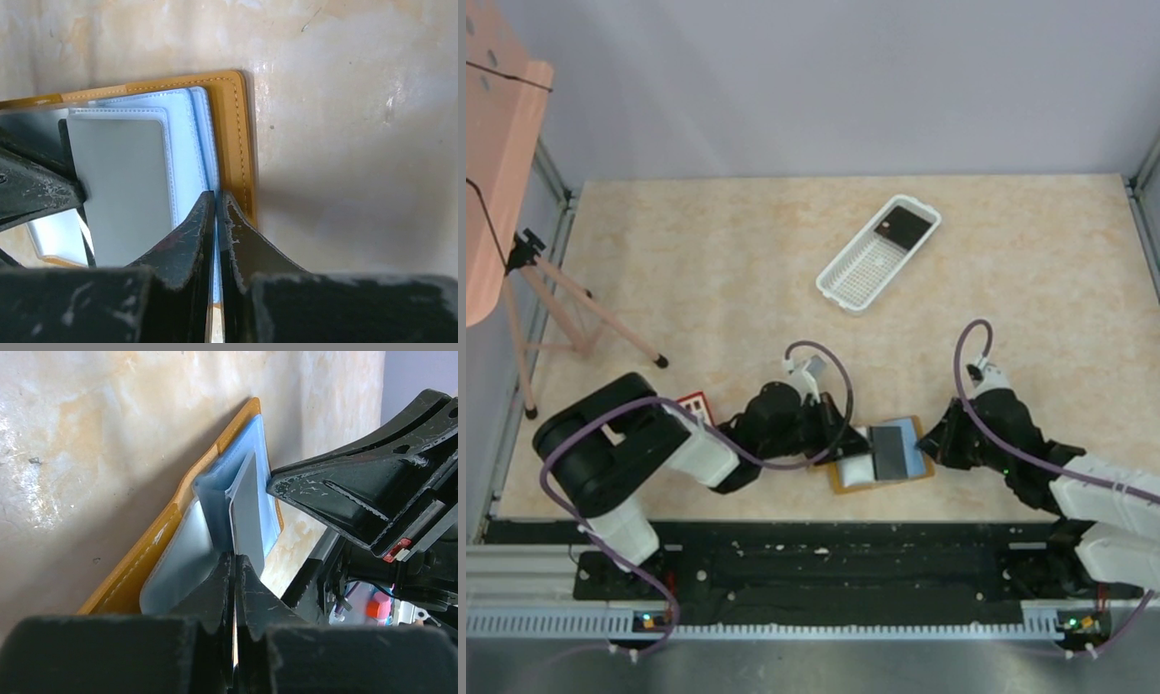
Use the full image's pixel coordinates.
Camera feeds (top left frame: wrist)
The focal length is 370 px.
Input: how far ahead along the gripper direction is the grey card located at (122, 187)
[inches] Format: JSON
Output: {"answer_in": 0.6}
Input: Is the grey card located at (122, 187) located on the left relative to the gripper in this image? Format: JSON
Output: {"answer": true}
